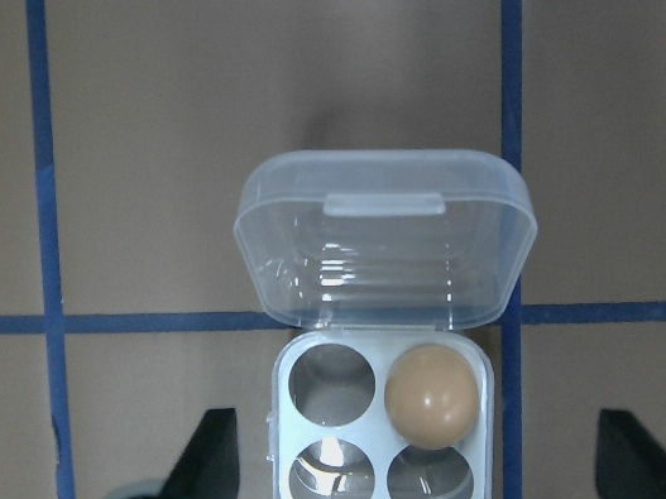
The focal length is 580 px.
Q: Distance from camera: which is greater, the egg near (x=429, y=396) or pixel (x=436, y=12)?
A: Pixel (x=436, y=12) is further away.
Q: Which is farther from the spot the photo was taken from, the tray near (x=383, y=433) or pixel (x=66, y=451)?
A: My answer is pixel (x=66, y=451).
Q: Depth to pixel (x=527, y=334), please.
A: Roughly 298 mm from the viewpoint.
Q: Estimate the distance from the camera to pixel (x=554, y=139).
A: That's 285 mm.
Q: Please tell me the depth of pixel (x=541, y=294) as seen from the camera.
A: I'd estimate 295 mm.
